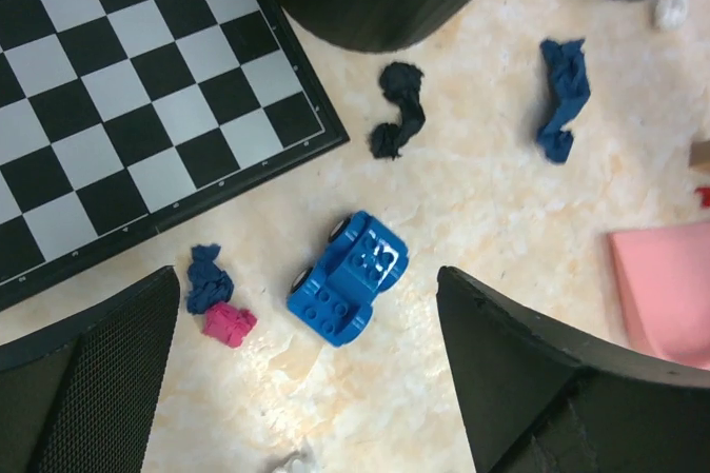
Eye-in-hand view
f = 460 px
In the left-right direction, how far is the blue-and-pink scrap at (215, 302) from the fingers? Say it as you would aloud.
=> seven centimetres left
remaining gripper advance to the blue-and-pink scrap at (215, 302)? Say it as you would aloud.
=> eight centimetres
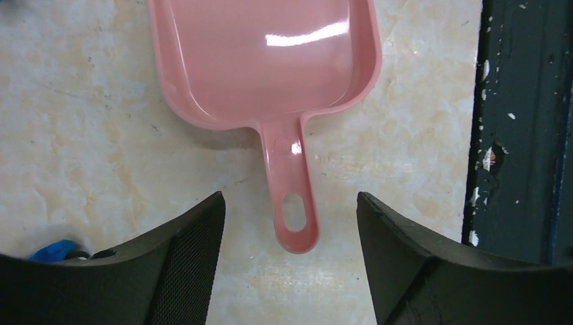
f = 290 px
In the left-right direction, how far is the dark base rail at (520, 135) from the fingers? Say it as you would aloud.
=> seventeen centimetres right
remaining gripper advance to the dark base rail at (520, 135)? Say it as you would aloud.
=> seven centimetres
